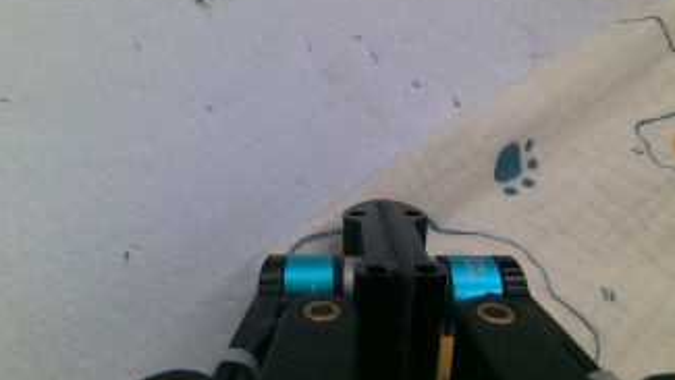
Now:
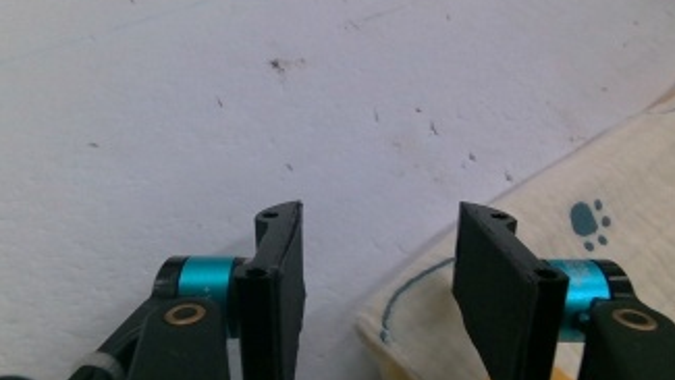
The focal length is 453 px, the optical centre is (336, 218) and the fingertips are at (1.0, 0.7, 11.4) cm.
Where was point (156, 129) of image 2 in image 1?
[69, 79]
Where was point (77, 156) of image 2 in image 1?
out of view
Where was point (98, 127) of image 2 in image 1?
[8, 82]
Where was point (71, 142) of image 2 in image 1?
out of view
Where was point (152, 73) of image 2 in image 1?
[66, 20]
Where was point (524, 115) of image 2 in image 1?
[481, 33]
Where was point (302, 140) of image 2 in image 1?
[225, 79]
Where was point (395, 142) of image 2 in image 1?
[329, 74]
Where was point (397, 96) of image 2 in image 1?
[335, 23]
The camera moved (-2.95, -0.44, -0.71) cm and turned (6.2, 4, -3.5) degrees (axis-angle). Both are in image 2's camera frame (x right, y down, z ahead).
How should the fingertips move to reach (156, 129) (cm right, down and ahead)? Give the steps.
Same point in image 1: (69, 79)
Lens distortion: small
Corrected for the turn = (69, 79) rotated by (-6.2, -4, 3.5) degrees = (41, 109)
Parallax in x = 41 - 156 = -115 px
Pixels from centre = 41 - 336 = -295 px
Depth = (focal length * move right - pixels from centre * move ahead) / parallax = (453 * (-2.95) - (-295) * (-0.71)) / (-115) = (-1336.35 - 209.45) / (-115) = -1545.8 / (-115) = 13.4 cm
Right of the camera = (x - centre x) * depth / focal length = (156 - 336) * 13.4 / 453 = -5.3 cm
Down from the camera = (y - centre y) * depth / focal length = (129 - 218) * 13.4 / 453 = -2.6 cm
From the fingertips = (right, down, depth) - fingertips = (-5.3, -2.6, 13.4) - (1.0, 0.7, 11.4) = (-6.3, -3.3, 2.0) cm
If I closed now, would that point be between the fingertips? no
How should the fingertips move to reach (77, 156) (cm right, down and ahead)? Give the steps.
Same point in image 1: out of view, so can't triangulate
Depth: about 12.3 cm
Right of the camera = (x - centre x) * depth / focal length = (77 - 336) * 12.3 / 453 = -7.0 cm
Down from the camera = (y - centre y) * depth / focal length = (156 - 218) * 12.3 / 453 = -1.7 cm
From the fingertips = (right, down, depth) - fingertips = (-7.0, -1.7, 12.3) - (1.0, 0.7, 11.4) = (-8.0, -2.4, 0.9) cm
If I closed now, would that point be between the fingertips? no
